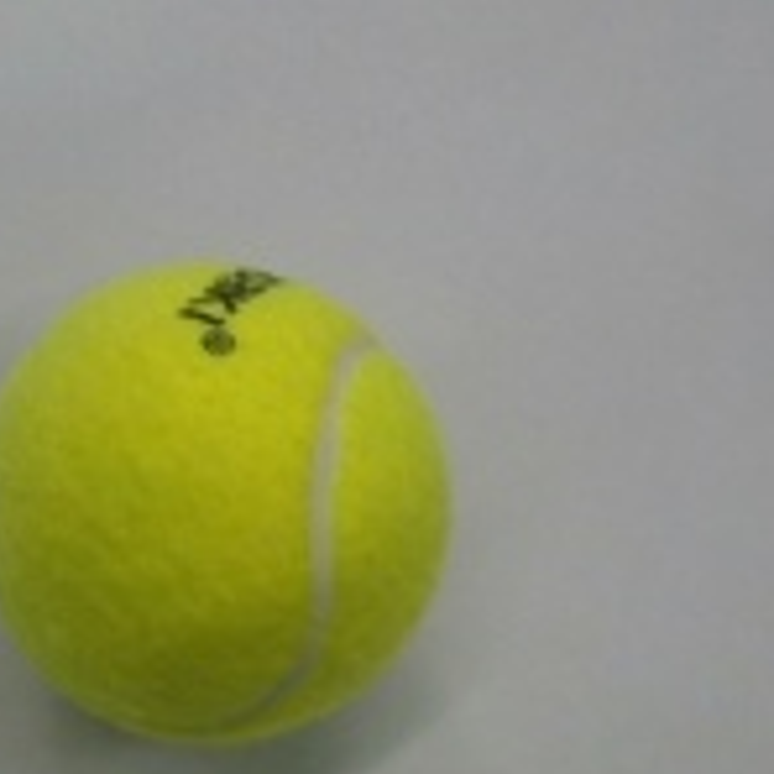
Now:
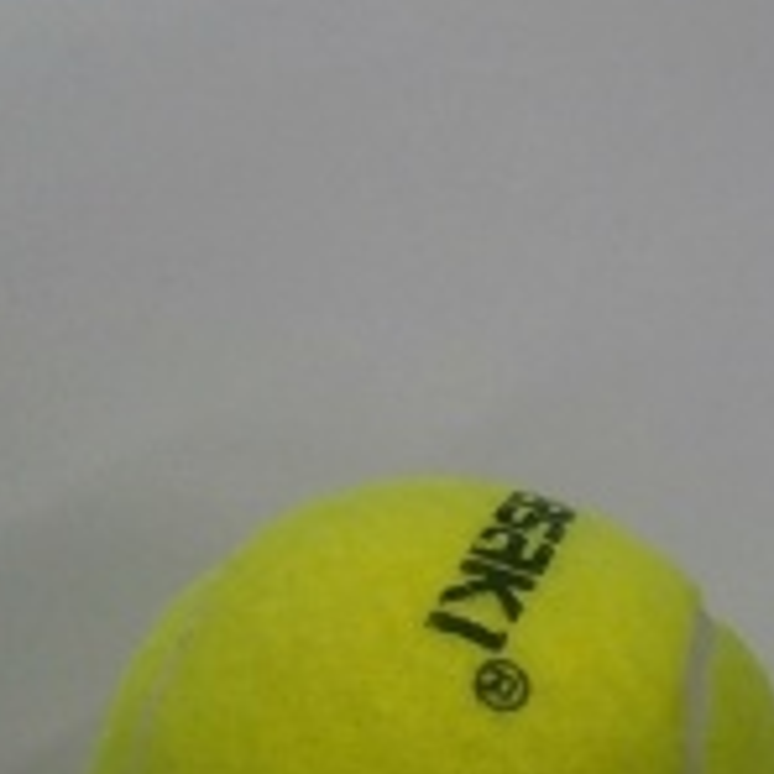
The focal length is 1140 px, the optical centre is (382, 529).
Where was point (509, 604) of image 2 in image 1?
[230, 306]
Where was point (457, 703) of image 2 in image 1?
[195, 350]
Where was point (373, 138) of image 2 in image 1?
[219, 88]
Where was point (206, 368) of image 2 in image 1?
[84, 246]
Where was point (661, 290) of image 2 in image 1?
[439, 205]
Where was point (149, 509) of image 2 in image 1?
[38, 340]
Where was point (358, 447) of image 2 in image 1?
hidden
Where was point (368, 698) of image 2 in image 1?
[145, 348]
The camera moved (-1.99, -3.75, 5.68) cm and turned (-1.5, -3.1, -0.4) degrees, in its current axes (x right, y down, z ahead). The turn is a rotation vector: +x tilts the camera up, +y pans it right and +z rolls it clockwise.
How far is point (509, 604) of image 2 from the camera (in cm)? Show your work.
Same point in image 1: (230, 306)
Lens distortion: small
With the camera's turn undone = (230, 306) rotated by (1.5, 3.1, 0.4) degrees = (293, 275)
Parallax in y = 275 − 604 = -329 px
Pixels from centre = 275 − 529 = -254 px
Depth = (focal length × move down − pixels from centre × move ahead) ÷ parallax = (1140 × (-3.75) − (-254) × 5.68) ÷ (-329) = (-4275 − (-1442.72)) ÷ (-329) = -2832.28 ÷ (-329) = 8.6 cm
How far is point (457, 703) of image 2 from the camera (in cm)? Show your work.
Same point in image 1: (195, 350)
Lens distortion: small
With the camera's turn undone = (195, 350) rotated by (1.5, 3.1, 0.4) degrees = (259, 320)
Parallax in y = 320 − 703 = -383 px
Pixels from centre = 320 − 529 = -209 px
Depth = (focal length × move down − pixels from centre × move ahead) ÷ parallax = (1140 × (-3.75) − (-209) × 5.68) ÷ (-383) = (-4275 − (-1187.12)) ÷ (-383) = -3087.88 ÷ (-383) = 8.1 cm
